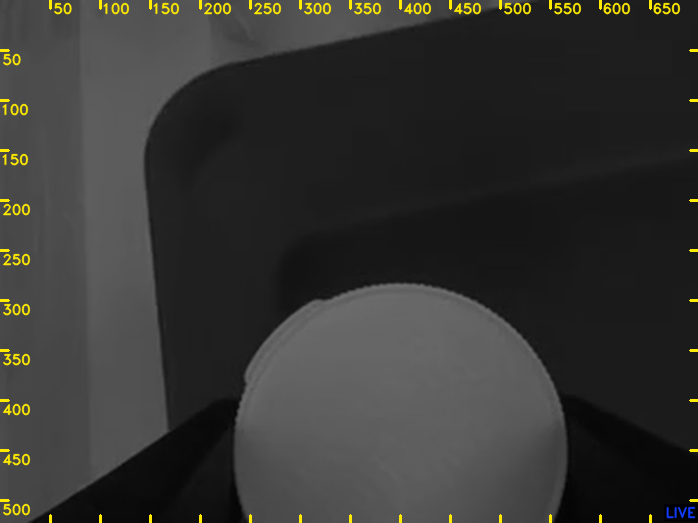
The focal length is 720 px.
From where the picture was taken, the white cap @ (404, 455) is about four inches away.
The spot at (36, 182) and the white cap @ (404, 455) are seven inches apart.
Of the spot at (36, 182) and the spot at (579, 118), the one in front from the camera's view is the spot at (579, 118).
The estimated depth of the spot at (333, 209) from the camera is eight inches.
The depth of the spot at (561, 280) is eight inches.
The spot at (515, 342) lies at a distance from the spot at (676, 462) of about one inch.
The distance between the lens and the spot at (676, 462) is three inches.
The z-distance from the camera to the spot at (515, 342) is four inches.
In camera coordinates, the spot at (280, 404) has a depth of four inches.
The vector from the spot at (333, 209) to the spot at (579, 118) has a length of three inches.
